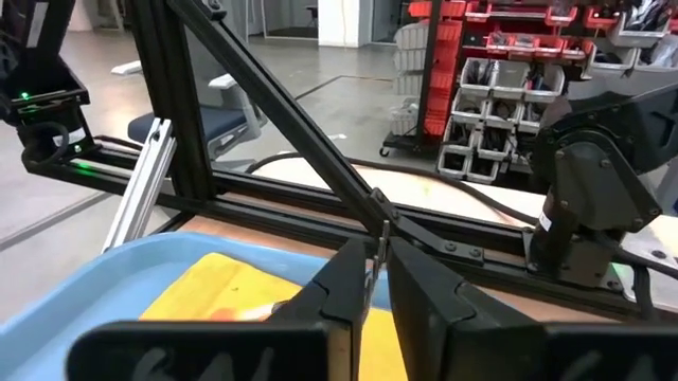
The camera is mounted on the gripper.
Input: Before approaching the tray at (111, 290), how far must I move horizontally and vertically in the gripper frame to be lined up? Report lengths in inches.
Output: 7.6 in left, then 4.4 in down
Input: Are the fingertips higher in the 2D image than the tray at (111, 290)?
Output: yes
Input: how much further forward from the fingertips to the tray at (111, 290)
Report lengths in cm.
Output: 13.0 cm
